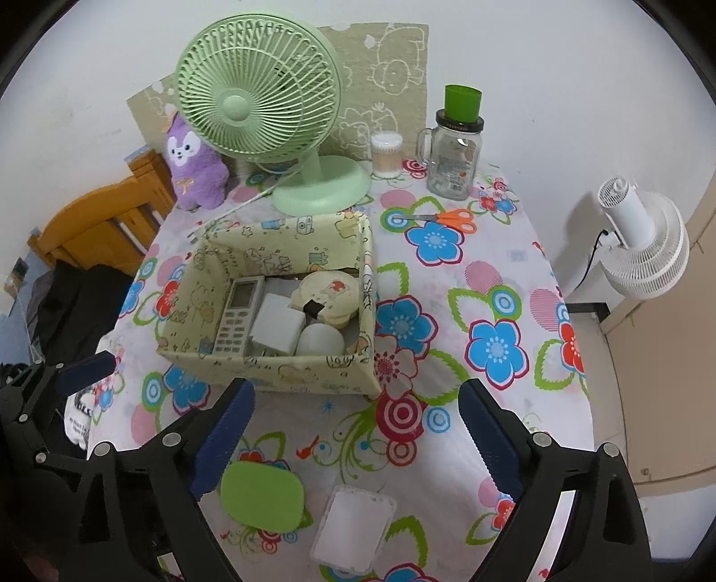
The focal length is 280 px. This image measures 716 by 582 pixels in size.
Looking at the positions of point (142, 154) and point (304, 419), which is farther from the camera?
point (142, 154)

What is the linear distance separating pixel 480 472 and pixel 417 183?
44.9 centimetres

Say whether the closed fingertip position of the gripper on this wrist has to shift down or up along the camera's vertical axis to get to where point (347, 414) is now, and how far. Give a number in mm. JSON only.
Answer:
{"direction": "down", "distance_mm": 73}

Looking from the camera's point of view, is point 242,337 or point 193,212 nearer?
point 242,337

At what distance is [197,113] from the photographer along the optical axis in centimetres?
23.1

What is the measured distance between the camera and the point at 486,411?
0.286 ft

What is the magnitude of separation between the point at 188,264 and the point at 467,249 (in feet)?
1.169

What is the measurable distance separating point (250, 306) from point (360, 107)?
0.400m

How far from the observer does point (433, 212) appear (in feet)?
1.326

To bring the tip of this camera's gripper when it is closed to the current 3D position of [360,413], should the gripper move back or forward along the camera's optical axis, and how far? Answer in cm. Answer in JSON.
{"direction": "forward", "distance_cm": 13.5}

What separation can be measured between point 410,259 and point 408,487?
0.274 metres

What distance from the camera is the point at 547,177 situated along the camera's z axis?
48.4 cm

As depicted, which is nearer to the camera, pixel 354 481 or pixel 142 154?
pixel 354 481

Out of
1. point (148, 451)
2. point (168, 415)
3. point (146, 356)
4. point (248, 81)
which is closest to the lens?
point (148, 451)

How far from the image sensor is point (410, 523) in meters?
0.201

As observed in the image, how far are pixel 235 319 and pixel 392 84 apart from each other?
0.457 meters

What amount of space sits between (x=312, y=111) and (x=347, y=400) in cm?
31.1

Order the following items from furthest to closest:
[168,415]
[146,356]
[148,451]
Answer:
[146,356], [168,415], [148,451]

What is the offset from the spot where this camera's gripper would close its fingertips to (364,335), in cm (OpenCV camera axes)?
(0.5, -1.5, 7.0)

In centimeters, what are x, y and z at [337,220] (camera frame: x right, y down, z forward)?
(-1.9, -8.7, 27.0)

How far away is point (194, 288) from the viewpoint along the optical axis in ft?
0.864

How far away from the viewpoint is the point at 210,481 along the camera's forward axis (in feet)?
0.216

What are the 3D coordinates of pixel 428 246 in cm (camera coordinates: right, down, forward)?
(10.0, -8.4, 36.8)

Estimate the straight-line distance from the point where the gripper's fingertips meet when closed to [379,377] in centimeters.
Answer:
16.0

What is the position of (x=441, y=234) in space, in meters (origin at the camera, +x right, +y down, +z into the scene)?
(0.124, -0.104, 0.378)

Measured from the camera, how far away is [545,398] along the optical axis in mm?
245

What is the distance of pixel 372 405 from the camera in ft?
0.880
